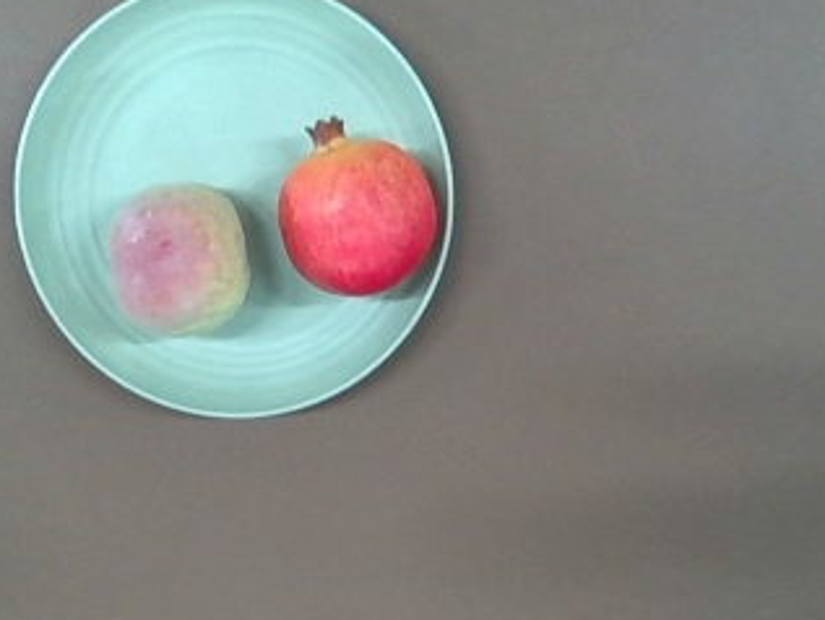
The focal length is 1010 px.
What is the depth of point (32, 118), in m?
0.51
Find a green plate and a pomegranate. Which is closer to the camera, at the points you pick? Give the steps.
Green plate: at (199, 84), depth ≈ 52.6 cm
Pomegranate: at (355, 204), depth ≈ 46.6 cm
Compare the depths: 46.6 < 52.6
Answer: pomegranate
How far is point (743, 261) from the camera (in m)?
0.54
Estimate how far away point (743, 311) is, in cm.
54.0
